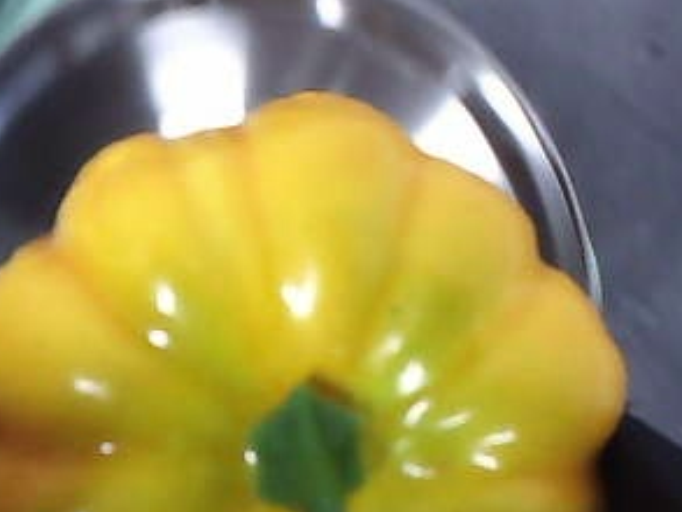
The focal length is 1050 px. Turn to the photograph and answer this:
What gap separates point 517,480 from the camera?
0.103 meters

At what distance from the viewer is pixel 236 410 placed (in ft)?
0.327

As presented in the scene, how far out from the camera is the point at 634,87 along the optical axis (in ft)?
1.313

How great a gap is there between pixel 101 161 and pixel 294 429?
0.037 metres

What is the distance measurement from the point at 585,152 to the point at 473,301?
0.302 m

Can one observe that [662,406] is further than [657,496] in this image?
Yes

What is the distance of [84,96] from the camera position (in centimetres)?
23.8

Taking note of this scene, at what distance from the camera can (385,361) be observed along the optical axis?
0.102m

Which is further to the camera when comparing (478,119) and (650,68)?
(650,68)

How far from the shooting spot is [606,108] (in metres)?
0.398

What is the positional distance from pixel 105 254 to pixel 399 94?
0.147m

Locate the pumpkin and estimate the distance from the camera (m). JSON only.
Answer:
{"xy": [294, 420], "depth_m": 0.096}

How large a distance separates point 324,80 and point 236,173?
0.141 m

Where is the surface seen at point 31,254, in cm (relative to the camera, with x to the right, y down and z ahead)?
(-3.2, 0.0, 10.8)

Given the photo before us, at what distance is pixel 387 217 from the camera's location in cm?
10.6

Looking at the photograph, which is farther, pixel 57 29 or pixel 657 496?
pixel 57 29

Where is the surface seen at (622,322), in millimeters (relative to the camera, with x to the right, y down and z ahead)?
(102, 24, 390)

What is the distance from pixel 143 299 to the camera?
0.330 feet
